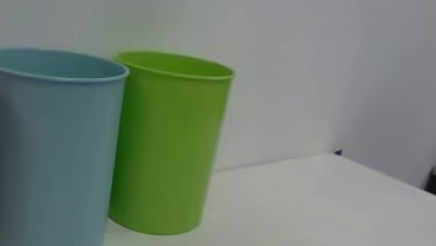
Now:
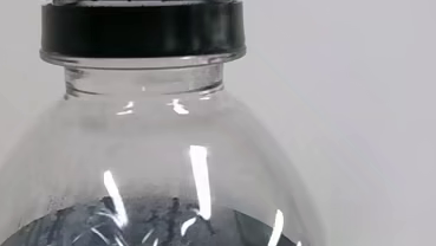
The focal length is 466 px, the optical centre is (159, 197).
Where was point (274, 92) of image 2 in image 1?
out of view
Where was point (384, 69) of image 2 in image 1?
out of view
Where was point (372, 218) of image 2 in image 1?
out of view
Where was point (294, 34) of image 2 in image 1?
out of view
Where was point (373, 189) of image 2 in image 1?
out of view
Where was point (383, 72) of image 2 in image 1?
out of view
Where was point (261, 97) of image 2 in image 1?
out of view
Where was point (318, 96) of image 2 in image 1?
out of view
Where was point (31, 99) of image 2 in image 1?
out of view
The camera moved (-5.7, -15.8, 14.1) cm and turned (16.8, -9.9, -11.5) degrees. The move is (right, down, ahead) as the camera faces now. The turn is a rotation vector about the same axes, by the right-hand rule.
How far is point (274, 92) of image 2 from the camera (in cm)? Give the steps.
In image 1: out of view, so can't triangulate
Depth by eye ≈ 44.8 cm
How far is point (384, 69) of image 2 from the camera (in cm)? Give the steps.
In image 1: out of view, so can't triangulate
Depth by eye ≈ 48.7 cm
